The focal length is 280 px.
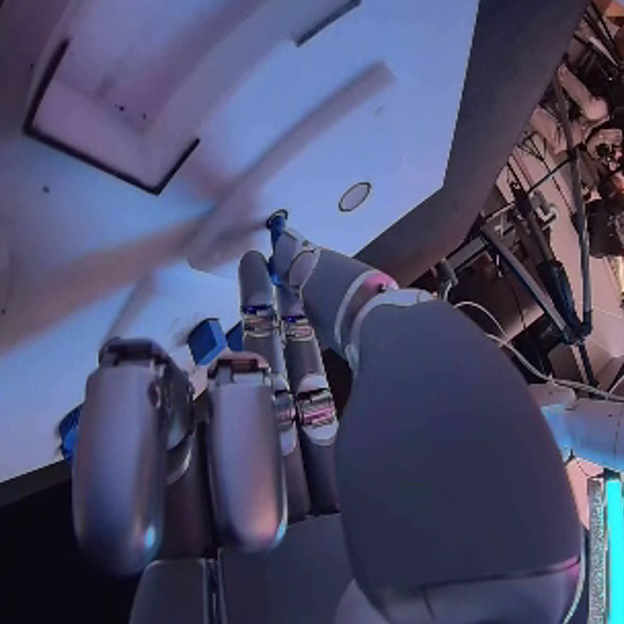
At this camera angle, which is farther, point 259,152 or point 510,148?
point 510,148

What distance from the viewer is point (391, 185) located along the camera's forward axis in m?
0.181

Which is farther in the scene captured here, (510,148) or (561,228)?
(561,228)

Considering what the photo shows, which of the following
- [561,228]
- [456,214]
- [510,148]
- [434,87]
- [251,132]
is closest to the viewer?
[251,132]

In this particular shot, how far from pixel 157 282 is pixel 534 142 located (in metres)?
3.193

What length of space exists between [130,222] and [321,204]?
0.310 ft

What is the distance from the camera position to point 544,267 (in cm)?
54.8

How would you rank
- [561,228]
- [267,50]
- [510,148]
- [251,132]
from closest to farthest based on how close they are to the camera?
[267,50] → [251,132] → [510,148] → [561,228]

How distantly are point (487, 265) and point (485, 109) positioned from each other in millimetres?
1457

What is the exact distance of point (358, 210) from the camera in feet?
0.597

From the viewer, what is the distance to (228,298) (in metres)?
0.177

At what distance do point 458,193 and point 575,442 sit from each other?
1.262 ft

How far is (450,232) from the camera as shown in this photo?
0.426 metres

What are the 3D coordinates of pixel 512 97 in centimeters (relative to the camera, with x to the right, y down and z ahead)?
(14.7, -14.1, 15.6)

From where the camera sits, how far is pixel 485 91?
0.138m

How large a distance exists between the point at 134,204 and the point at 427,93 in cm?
13.8

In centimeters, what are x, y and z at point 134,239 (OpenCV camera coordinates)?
(-7.2, -2.5, 10.0)

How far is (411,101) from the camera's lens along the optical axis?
120 millimetres

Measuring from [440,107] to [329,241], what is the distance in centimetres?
10.2

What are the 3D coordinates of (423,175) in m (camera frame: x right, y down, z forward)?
(0.084, -0.088, 0.196)

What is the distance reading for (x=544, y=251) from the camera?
0.522 meters

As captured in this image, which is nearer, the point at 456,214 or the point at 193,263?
the point at 193,263

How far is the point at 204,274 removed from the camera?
0.145 meters
